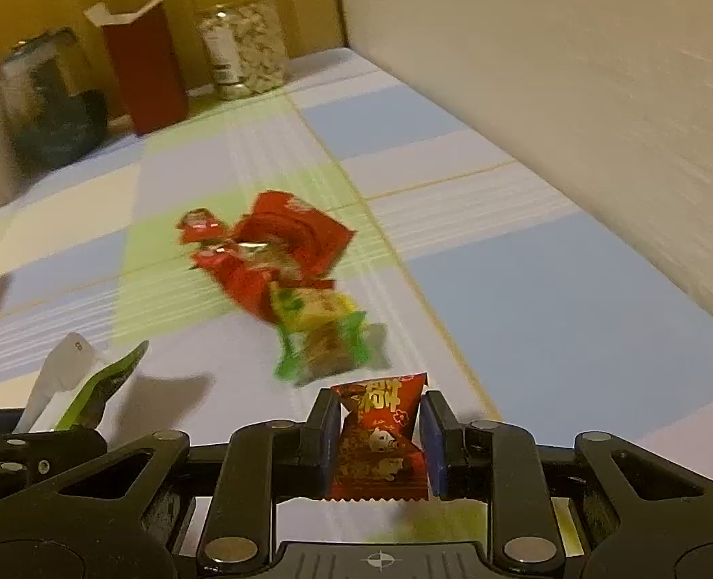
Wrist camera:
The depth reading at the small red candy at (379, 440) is 13.1 cm.
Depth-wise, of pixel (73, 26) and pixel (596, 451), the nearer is pixel (596, 451).
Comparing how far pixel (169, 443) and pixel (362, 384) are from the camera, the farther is pixel (362, 384).
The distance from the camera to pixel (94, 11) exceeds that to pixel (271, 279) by 22.7 cm.
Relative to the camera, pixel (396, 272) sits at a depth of 28.0 cm.
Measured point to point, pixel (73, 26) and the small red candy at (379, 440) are 70.1 cm apart.
